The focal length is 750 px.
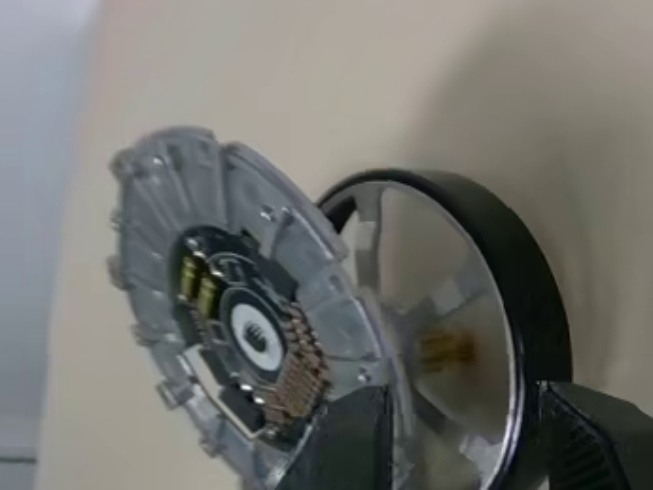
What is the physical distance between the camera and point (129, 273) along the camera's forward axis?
192mm

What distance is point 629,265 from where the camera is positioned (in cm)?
14.5

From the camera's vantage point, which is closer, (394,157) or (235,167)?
(235,167)

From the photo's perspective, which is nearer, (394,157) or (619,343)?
(619,343)

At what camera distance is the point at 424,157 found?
0.677 feet

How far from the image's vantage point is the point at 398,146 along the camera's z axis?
0.716ft

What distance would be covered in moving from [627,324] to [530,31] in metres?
0.078

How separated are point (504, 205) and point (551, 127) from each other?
2.1 centimetres

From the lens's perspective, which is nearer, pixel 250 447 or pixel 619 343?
pixel 619 343

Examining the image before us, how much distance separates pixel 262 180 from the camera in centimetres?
13.8

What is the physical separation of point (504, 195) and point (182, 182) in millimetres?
75

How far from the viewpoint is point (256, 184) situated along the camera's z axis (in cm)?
14.0

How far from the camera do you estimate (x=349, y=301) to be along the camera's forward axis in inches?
5.31

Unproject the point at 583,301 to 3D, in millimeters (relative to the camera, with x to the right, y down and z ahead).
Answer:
(54, 12, 153)

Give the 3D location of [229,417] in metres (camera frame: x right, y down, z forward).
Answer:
(-0.024, 0.044, 0.189)

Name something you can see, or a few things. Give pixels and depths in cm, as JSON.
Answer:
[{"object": "spoked rotor", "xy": [460, 354], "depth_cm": 17.4}]

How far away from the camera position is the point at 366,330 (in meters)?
0.134
